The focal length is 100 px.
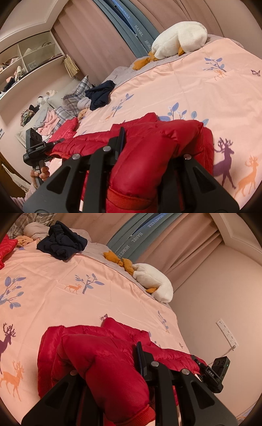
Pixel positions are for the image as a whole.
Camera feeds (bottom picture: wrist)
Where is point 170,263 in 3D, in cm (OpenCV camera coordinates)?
(59.6, -82.9, 124.2)

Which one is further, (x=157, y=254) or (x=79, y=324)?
(x=157, y=254)

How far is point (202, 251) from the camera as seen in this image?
106.5cm

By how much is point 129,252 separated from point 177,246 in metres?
0.72

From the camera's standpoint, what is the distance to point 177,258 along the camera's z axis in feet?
3.86

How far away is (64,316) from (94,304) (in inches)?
5.61

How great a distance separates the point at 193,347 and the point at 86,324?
122.1cm

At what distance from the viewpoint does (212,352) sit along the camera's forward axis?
0.79 meters

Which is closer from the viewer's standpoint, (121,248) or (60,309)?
(60,309)

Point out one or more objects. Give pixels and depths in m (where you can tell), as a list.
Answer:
- pink duvet [65, 270]: 0.367 m
- dark navy garment [62, 241]
- red puffer jacket [101, 354]
- ribbed cuff [140, 416]
- white plush duck [154, 282]: 0.806 m

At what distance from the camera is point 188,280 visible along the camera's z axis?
1.40 metres

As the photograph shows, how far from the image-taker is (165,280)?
0.83 meters

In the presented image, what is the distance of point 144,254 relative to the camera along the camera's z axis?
3.741 feet

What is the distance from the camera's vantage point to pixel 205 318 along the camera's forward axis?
3.313ft

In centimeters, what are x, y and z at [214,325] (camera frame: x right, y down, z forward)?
(100.4, 6.9, 88.8)

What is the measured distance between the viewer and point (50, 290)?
0.801 feet

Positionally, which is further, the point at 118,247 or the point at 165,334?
the point at 118,247

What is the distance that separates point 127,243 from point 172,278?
2.895ft
